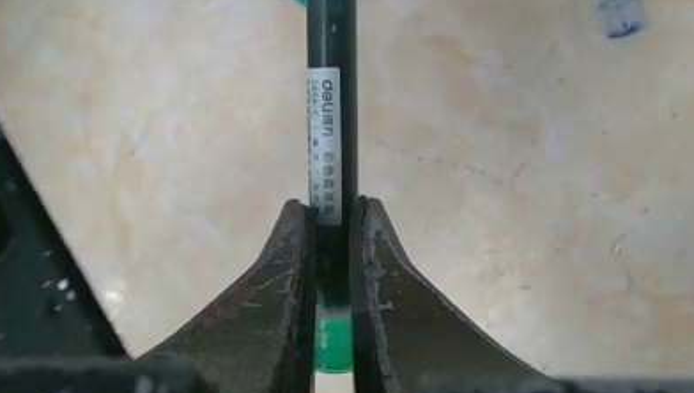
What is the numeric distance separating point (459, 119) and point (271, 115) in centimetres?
7.5

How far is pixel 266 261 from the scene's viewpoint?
112 millimetres

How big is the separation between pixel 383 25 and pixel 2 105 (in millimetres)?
193

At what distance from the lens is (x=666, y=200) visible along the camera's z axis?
9.33 inches

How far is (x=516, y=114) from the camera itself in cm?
25.7

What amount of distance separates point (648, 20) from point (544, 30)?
33 millimetres

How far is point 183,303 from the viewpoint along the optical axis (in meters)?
0.311

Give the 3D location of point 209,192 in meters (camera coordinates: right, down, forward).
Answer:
(-0.054, -0.002, 0.308)

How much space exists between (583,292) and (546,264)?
0.047ft

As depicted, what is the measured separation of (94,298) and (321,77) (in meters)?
0.230

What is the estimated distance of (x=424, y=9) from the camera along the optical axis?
272mm

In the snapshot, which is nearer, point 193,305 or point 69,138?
point 193,305

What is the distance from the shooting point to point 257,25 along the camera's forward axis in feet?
0.988

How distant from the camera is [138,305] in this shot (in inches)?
12.61

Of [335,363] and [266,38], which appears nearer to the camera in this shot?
[335,363]

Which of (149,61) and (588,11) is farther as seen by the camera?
(149,61)

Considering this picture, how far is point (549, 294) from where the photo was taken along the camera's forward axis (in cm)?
25.1

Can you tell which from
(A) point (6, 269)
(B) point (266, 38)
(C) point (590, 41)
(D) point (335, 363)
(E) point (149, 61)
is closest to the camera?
(D) point (335, 363)

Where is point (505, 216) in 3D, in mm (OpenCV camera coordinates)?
(53, 6, 258)

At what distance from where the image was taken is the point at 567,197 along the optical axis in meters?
0.250

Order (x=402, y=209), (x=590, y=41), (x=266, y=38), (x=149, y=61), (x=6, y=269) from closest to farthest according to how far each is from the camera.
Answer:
(x=590, y=41) < (x=402, y=209) < (x=266, y=38) < (x=149, y=61) < (x=6, y=269)

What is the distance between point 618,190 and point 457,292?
0.063 m

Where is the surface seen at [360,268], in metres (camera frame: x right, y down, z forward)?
(0.002, 0.010, 0.109)
